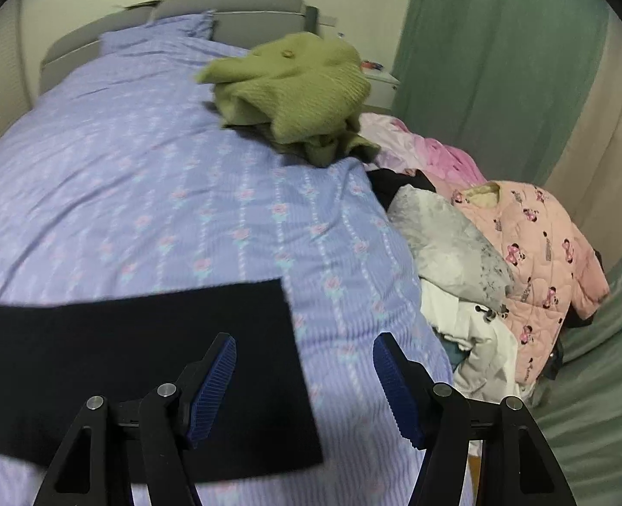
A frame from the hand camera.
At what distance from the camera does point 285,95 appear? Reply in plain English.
Looking through the camera, point 285,95 is about 37.7 cm away.
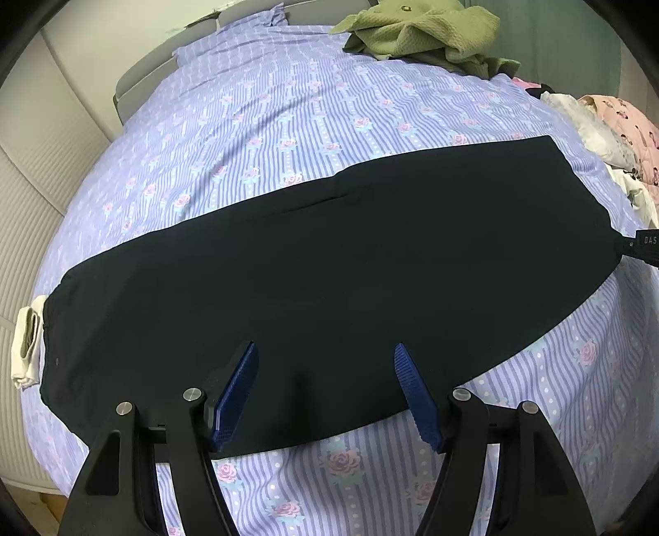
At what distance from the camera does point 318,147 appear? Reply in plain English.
Looking through the camera, point 318,147 is about 27.6 cm away.
